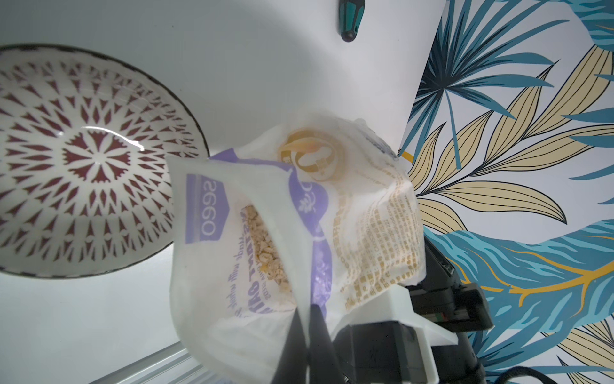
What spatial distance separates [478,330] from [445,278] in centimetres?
3.6

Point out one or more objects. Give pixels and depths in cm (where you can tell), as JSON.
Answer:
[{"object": "green-handled screwdriver", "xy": [347, 20], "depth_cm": 26.6}, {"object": "breakfast bowl", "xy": [82, 160], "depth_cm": 14.1}, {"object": "oats", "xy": [265, 252]}]

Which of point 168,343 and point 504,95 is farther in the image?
point 504,95

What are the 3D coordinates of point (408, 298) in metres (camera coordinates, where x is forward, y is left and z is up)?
(0.139, -0.066, -0.065)

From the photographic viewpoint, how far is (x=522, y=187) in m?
0.454

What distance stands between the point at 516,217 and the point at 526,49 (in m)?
0.333

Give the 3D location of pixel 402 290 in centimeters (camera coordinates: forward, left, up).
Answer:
(13.8, -6.2, -6.0)

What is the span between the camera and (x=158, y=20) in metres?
0.156

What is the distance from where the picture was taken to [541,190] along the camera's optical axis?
43.5cm

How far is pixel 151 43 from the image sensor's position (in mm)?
157

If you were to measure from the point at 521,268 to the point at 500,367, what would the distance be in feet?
0.715

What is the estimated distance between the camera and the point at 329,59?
29.1cm

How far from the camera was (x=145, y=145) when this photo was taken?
0.521ft

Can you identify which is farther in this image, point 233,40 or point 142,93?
point 233,40

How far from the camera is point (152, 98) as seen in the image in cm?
13.3

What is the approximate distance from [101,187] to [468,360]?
300mm

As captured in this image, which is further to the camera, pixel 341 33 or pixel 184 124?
pixel 341 33

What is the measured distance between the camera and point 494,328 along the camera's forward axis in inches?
19.01
